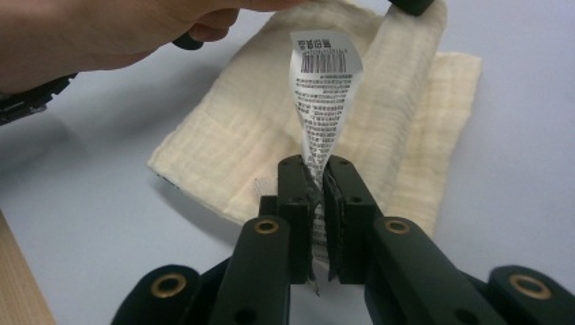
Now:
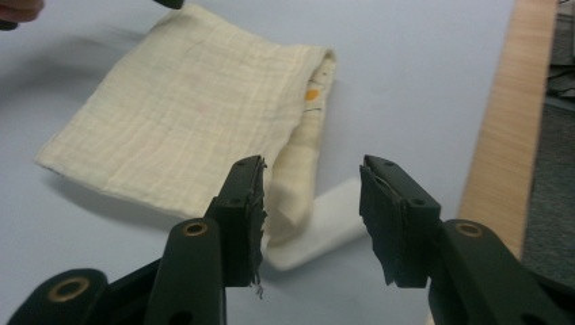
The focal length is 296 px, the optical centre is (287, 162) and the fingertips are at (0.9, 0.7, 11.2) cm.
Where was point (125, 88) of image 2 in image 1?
[243, 82]
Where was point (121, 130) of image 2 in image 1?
[242, 136]
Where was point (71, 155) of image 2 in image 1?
[188, 164]
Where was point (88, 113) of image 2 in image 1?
[206, 113]
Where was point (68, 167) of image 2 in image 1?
[184, 178]
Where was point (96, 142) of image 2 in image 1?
[216, 150]
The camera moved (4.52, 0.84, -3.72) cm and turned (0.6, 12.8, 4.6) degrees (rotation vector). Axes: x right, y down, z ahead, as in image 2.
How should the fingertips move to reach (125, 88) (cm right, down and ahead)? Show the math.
Match in image 1: (243, 82)
Lens distortion: small
Corrected for the turn = (243, 82) rotated by (-0.6, -12.8, -4.6) degrees = (165, 87)
Parallax in x = 165 - 125 = 40 px
Pixels from centre = 165 - 287 = -122 px
Depth = (focal length × move right - pixels from centre × move ahead) / parallax = (296 × 4.52 - (-122) × (-3.72)) / 40 = (1337.92 - 453.84) / 40 = 884.08 / 40 = 22.1 cm
Right of the camera = (x - centre x) × depth / focal length = (125 - 287) × 22.1 / 296 = -12.1 cm
Down from the camera = (y - centre y) × depth / focal length = (88 - 162) × 22.1 / 296 = -5.5 cm
Offset = (right, down, depth) - fingertips = (-12.1, -5.5, 22.1) - (0.9, 0.7, 11.2) = (-13.0, -6.2, 10.9) cm
Would the fingertips close on that exact spot? no
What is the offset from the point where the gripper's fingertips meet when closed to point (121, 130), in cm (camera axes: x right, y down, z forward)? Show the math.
Match in image 1: (242, 136)
Lens distortion: small
Corrected for the turn = (242, 136) rotated by (-0.6, -12.8, -4.6) degrees = (169, 144)
Parallax in x = 169 - 121 = 48 px
Pixels from centre = 169 - 287 = -118 px
Depth = (focal length × move right - pixels from centre × move ahead) / parallax = (296 × 4.52 - (-118) × (-3.72)) / 48 = (1337.92 - 438.96) / 48 = 898.96 / 48 = 18.7 cm
Right of the camera = (x - centre x) × depth / focal length = (121 - 287) × 18.7 / 296 = -10.5 cm
Down from the camera = (y - centre y) × depth / focal length = (130 - 162) × 18.7 / 296 = -2.0 cm
Offset = (right, down, depth) - fingertips = (-10.5, -2.0, 18.7) - (0.9, 0.7, 11.2) = (-11.4, -2.7, 7.5) cm
Would the fingertips close on that exact spot? no
